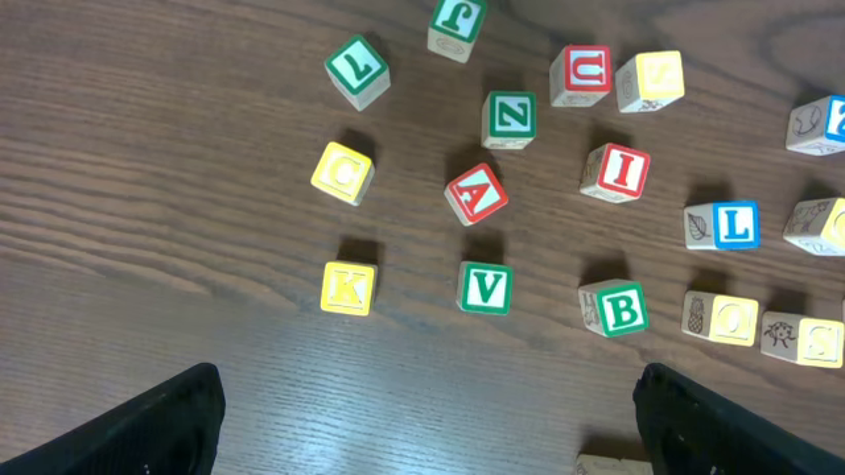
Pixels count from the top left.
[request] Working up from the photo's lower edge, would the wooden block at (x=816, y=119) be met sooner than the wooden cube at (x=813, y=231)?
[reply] no
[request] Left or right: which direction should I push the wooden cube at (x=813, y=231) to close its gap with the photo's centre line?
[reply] left
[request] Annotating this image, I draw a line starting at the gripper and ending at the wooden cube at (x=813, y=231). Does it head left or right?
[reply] right
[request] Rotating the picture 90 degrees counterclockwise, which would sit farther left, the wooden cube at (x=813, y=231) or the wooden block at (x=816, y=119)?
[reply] the wooden block
